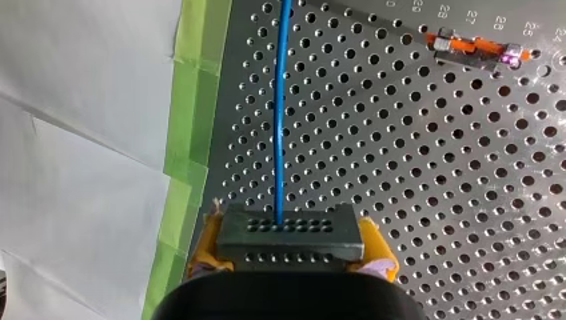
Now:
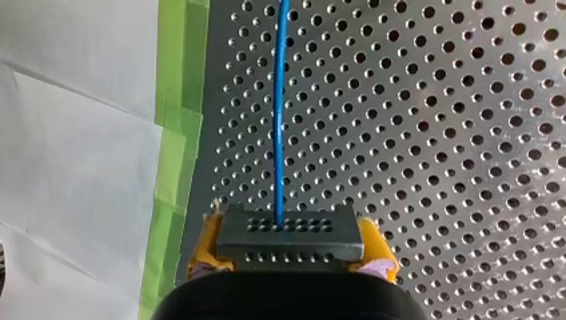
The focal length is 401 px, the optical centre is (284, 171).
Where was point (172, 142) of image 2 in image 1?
[179, 190]
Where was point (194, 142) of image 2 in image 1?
[198, 192]
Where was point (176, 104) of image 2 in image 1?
[185, 157]
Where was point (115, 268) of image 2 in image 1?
[115, 303]
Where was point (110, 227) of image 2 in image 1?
[113, 264]
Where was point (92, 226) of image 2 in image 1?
[96, 261]
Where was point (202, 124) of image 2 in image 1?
[207, 176]
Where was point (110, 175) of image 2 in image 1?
[117, 216]
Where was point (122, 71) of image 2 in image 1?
[135, 124]
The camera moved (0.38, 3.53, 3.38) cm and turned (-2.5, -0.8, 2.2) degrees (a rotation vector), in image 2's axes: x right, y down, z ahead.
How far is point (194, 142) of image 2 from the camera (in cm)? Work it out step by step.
Same point in image 1: (198, 192)
Lens distortion: small
With the camera's turn undone = (198, 192) rotated by (2.5, 0.8, -2.2) degrees = (204, 178)
Disparity in y = 178 - 142 = 36 px
Pixels from centre = 178 - 171 = 7 px
Depth = (focal length * move down - pixels from centre * move ahead) / disparity = (401 * 3.53 - 7 * 3.38) / 36 = (1415.53 - 23.66) / 36 = 1391.87 / 36 = 38.7 cm
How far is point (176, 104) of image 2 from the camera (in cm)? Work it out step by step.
Same point in image 1: (185, 157)
Lens distortion: small
With the camera's turn undone = (185, 157) rotated by (2.5, 0.8, -2.2) degrees = (190, 143)
Disparity in y = 143 - 104 = 39 px
Pixels from centre = 143 - 171 = -28 px
Depth = (focal length * move down - pixels from centre * move ahead) / disparity = (401 * 3.53 - (-28) * 3.38) / 39 = (1415.53 - (-94.64)) / 39 = 1510.17 / 39 = 38.7 cm
